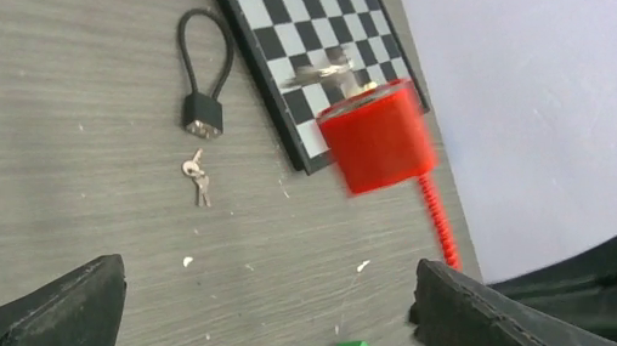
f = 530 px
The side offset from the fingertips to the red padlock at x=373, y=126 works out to 0.035 m right.
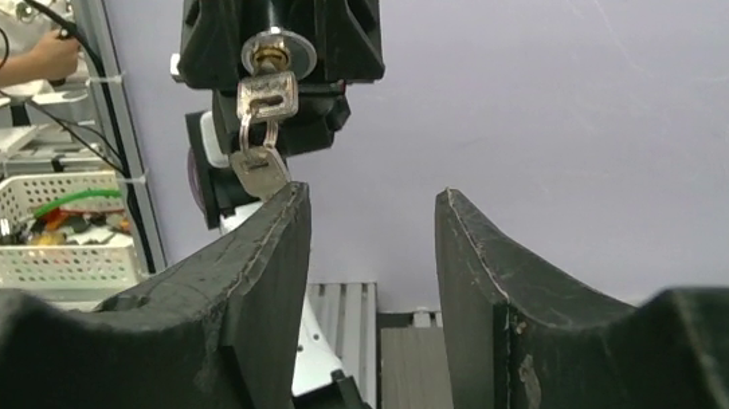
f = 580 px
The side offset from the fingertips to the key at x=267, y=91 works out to 0.033 m left.
